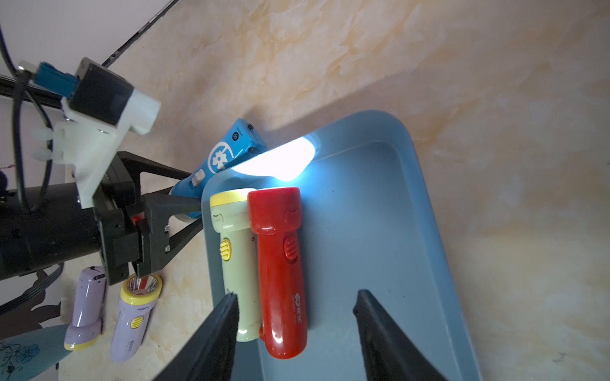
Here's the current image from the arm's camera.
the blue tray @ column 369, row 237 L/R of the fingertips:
right
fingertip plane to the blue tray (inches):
2.9
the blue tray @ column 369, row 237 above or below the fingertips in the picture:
above
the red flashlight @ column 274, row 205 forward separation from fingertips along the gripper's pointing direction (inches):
3.2
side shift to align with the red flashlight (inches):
0.8 to the left
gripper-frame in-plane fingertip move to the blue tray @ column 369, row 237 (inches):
2.2 to the right, then 1.0 down
